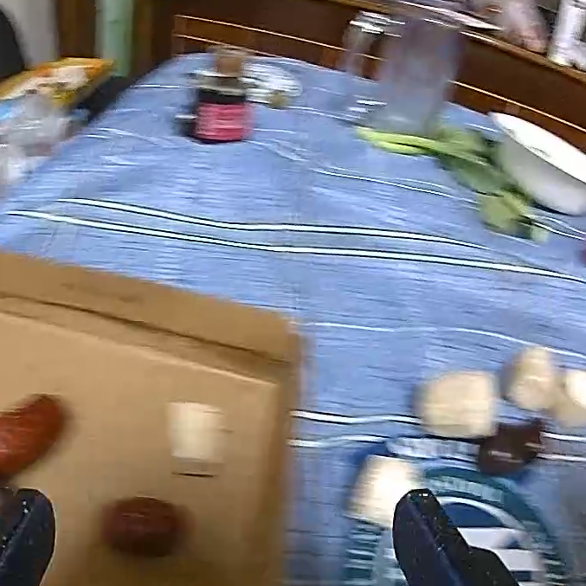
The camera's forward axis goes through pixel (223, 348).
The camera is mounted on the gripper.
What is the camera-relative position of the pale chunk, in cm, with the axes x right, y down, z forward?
(-1.2, 3.1, 20.9)

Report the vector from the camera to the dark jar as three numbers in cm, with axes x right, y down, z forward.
(-0.3, -21.4, 44.0)

